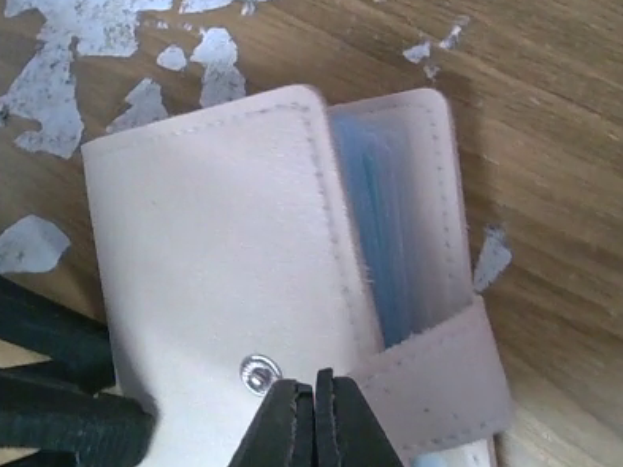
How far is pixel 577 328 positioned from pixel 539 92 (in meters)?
0.046

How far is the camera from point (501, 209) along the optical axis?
12.3 cm

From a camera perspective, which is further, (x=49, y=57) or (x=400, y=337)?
(x=49, y=57)

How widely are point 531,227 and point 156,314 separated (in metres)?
0.080

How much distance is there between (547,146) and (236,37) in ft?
0.233

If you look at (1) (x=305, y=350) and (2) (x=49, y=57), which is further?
(2) (x=49, y=57)

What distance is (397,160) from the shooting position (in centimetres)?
12.5

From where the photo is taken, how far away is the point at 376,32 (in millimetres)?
127

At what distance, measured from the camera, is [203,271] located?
4.95 inches

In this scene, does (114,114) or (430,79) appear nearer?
(430,79)

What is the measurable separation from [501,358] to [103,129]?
108mm

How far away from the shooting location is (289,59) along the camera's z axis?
135mm

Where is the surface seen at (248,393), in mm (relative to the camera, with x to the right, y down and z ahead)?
(-13, 32, 126)

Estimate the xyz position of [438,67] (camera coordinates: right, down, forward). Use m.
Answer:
(0.026, -0.034, 0.124)

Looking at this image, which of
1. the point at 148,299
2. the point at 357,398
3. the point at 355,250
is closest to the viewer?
the point at 357,398

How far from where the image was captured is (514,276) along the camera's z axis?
4.85 inches

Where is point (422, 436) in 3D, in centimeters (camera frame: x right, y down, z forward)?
(1.9, 3.4, 10.7)

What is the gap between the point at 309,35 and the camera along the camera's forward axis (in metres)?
0.132

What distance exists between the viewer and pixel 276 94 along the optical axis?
0.365 feet

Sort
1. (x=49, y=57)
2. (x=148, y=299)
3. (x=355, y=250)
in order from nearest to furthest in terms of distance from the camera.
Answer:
(x=355, y=250), (x=148, y=299), (x=49, y=57)

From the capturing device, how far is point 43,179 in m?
0.163

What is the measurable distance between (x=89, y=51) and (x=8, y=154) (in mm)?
38
